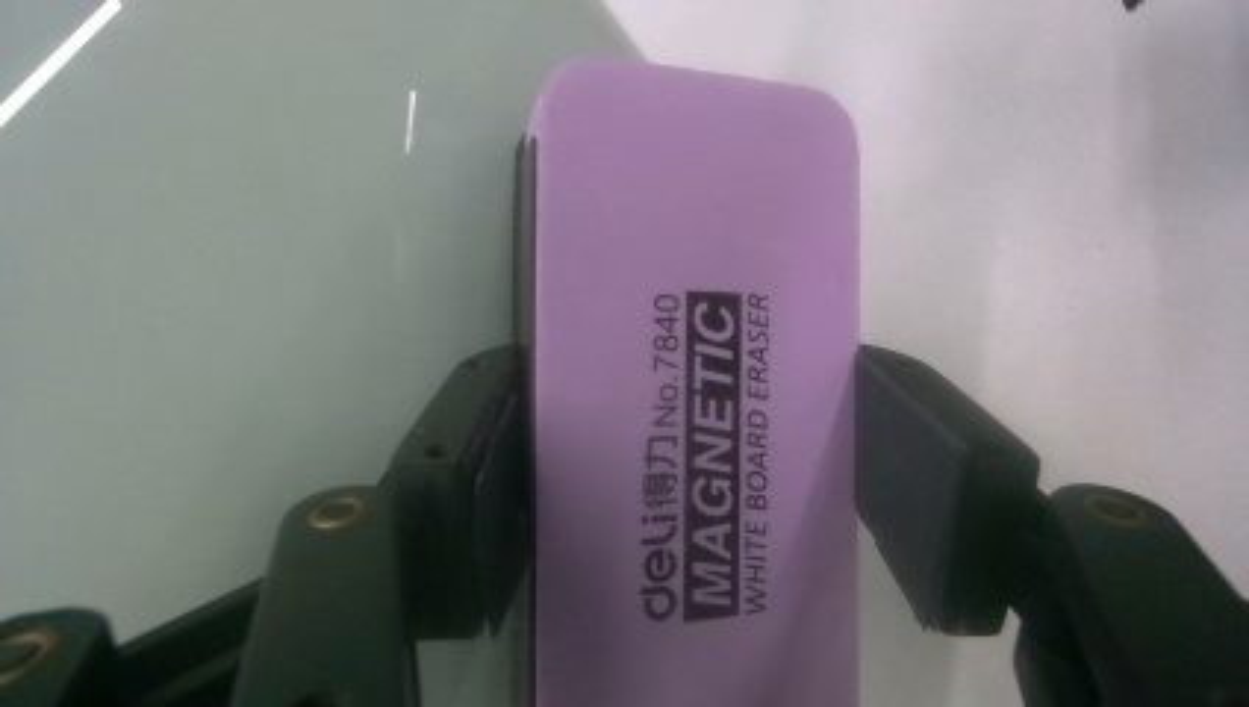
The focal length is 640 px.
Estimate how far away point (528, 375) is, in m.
0.088
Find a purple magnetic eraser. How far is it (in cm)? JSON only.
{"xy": [690, 272], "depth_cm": 8.3}
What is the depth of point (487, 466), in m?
0.069
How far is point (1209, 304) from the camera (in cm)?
17.3
